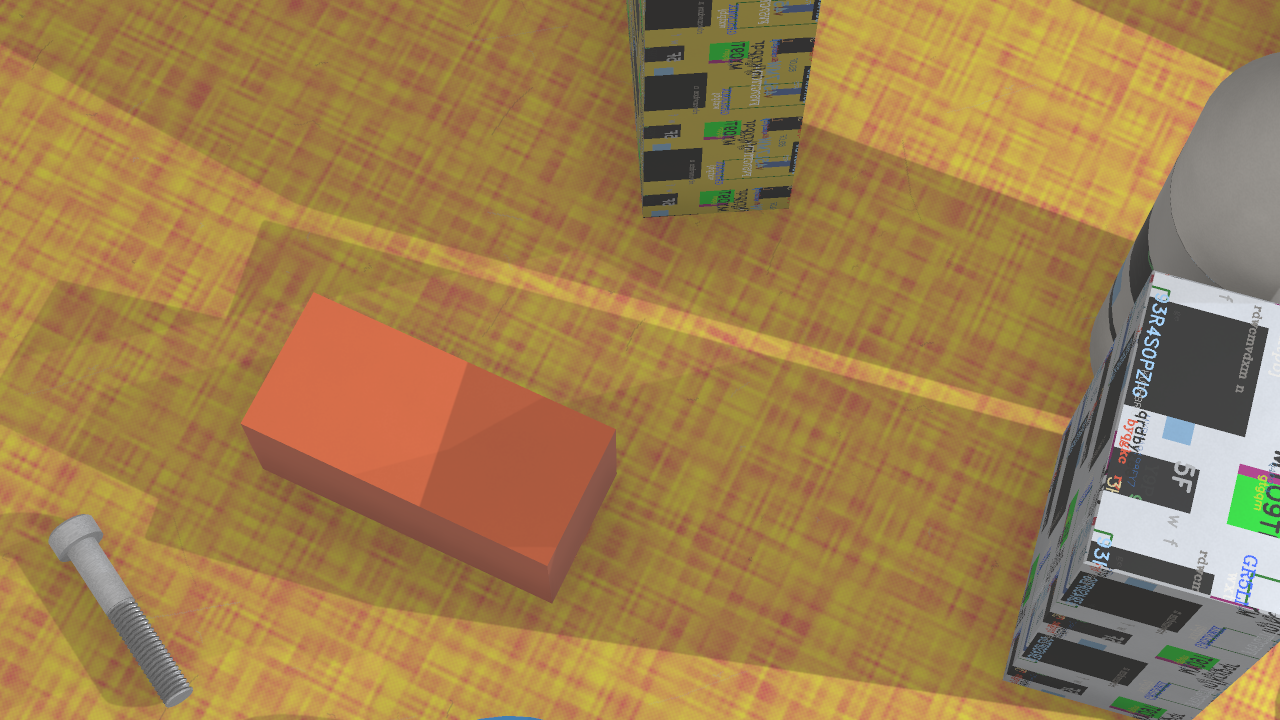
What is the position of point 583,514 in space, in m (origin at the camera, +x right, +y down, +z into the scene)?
(-0.021, 0.056, 0.889)

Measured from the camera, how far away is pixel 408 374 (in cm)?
88.2

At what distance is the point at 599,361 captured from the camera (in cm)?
94.3

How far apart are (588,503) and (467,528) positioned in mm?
51

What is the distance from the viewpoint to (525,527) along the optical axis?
2.830 feet

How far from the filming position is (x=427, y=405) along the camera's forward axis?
87.8cm

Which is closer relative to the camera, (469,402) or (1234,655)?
(1234,655)

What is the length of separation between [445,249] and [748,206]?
120 mm

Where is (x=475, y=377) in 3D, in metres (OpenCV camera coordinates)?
(-0.060, 0.006, 0.881)

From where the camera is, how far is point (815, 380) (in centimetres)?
94.0

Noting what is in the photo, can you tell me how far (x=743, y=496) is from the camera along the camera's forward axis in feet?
3.034

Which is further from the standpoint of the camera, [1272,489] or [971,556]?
[971,556]

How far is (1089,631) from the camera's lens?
80.7 cm

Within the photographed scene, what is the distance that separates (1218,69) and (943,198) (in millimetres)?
127

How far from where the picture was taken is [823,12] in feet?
3.258

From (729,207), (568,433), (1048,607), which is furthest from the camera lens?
(729,207)

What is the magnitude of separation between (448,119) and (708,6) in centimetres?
20.6

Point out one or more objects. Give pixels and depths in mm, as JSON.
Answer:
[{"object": "bolt", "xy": [119, 605], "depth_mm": 895}]
